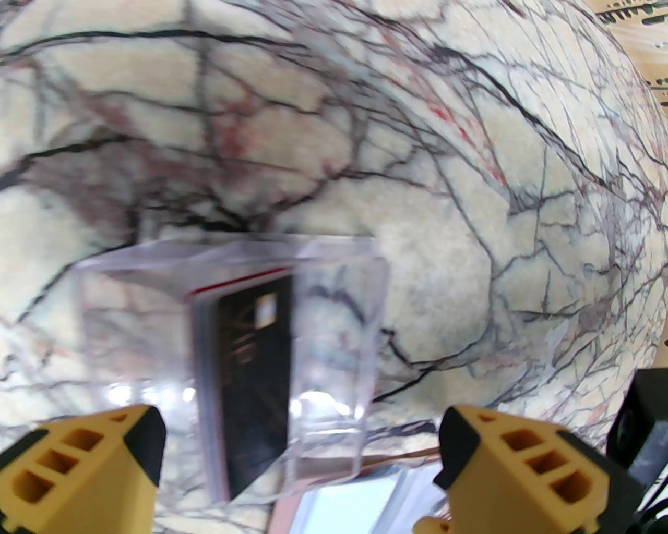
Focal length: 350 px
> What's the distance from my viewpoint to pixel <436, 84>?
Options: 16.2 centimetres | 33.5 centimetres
16.2 centimetres
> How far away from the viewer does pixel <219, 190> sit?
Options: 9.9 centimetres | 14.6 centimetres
14.6 centimetres
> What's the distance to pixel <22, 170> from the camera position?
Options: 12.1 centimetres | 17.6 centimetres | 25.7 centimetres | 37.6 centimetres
12.1 centimetres
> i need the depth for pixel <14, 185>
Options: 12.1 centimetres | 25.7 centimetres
12.1 centimetres
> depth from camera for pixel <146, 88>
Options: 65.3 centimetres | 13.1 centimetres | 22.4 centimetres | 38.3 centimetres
13.1 centimetres
